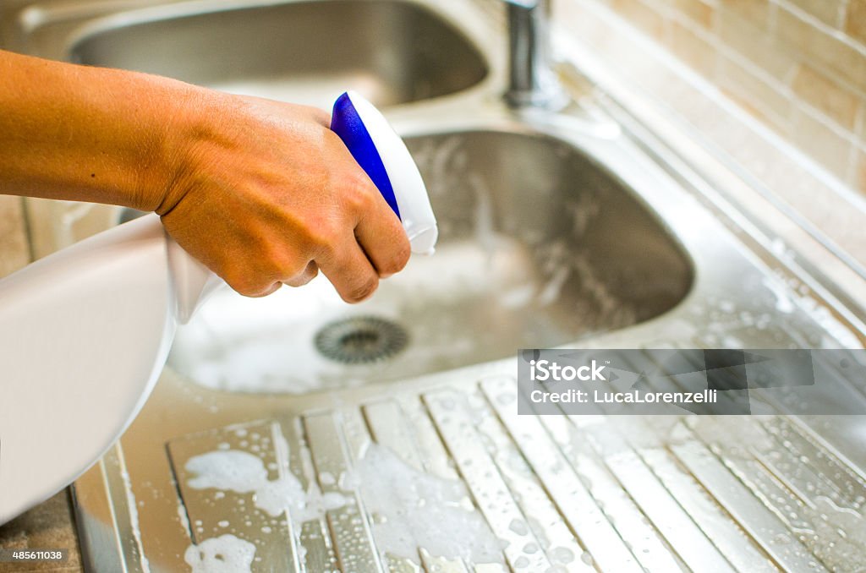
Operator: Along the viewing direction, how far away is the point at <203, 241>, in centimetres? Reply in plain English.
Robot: The camera is separated from the point at <203, 241> by 68.2 centimetres.
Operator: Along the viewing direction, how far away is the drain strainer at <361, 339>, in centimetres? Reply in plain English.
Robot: The camera is separated from the drain strainer at <361, 339> by 111.0 centimetres.
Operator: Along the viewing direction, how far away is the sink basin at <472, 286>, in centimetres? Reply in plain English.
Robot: The camera is separated from the sink basin at <472, 286> by 115.2 centimetres.
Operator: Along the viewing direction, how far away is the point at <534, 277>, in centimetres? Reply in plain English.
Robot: The camera is separated from the point at <534, 277> by 112.7 centimetres.
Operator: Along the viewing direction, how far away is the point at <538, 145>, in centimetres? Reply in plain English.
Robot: The camera is separated from the point at <538, 145> by 108.3 centimetres.
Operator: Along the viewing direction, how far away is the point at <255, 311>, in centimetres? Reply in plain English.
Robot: The camera is separated from the point at <255, 311> by 112.4 centimetres.
